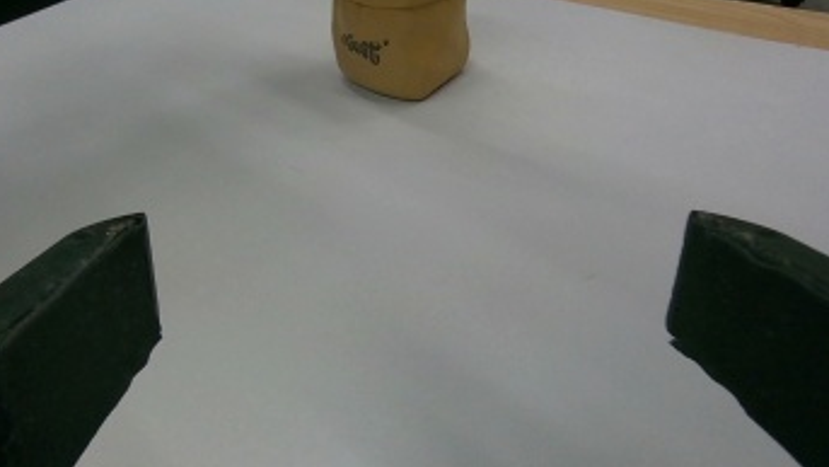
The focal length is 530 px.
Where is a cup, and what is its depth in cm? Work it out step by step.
Pixel: (402, 15)
Opposite edges: (332, 8), (465, 8)
Size in pixels = 465 - 332 = 133 px
Real size ≈ 7.5 cm
Depth = focal length · real size / size in pixels = 530 · 7.5 / 133 = 29.9 cm
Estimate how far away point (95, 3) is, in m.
0.540
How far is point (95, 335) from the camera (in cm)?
7.3
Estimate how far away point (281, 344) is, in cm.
19.9
